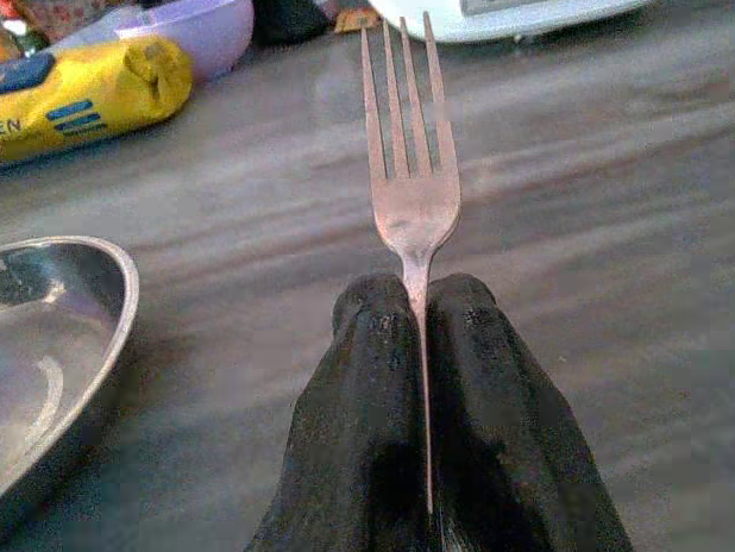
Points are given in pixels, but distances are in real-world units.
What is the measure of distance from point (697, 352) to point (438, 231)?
8.2cm

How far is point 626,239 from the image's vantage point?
17.3cm

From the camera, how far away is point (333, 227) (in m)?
0.218

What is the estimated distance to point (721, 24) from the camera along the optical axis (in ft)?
1.001

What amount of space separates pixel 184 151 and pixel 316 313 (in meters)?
0.212

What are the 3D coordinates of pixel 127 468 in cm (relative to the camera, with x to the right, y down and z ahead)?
(-7.0, 5.6, 14.1)

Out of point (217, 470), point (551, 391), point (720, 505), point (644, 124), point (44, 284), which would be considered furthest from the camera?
point (644, 124)

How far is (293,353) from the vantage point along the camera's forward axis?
0.163 metres

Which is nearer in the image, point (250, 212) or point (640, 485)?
point (640, 485)

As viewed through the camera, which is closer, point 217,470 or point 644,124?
point 217,470

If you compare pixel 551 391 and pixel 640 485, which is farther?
pixel 640 485

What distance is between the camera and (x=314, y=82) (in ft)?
1.281

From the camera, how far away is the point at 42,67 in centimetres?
35.4

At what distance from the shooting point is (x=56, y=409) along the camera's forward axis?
158 mm

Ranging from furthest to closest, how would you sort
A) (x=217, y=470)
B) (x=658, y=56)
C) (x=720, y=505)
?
(x=658, y=56)
(x=217, y=470)
(x=720, y=505)

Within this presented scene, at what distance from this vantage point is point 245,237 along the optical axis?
0.226 meters

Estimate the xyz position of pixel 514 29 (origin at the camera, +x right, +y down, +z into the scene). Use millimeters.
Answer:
(98, -165, 318)

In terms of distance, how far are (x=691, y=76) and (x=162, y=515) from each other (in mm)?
317

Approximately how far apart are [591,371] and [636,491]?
0.034 metres

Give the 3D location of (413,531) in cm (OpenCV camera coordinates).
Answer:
(0.6, 3.4, 6.4)

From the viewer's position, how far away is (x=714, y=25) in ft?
1.008

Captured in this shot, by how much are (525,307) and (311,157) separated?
0.557ft

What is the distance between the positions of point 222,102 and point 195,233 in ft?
0.665
